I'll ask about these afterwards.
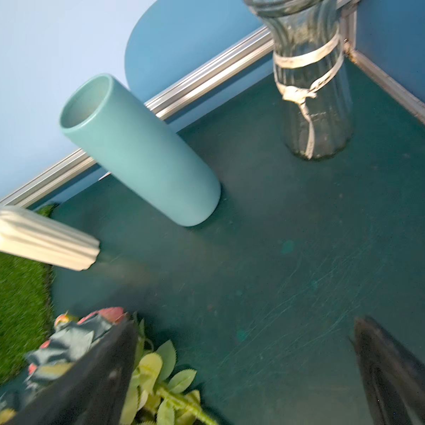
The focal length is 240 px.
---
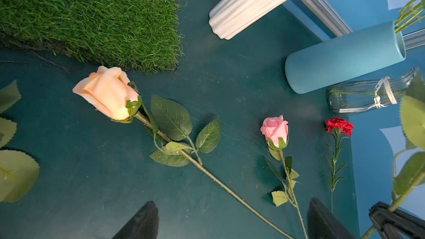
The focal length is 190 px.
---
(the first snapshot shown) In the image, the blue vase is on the left.
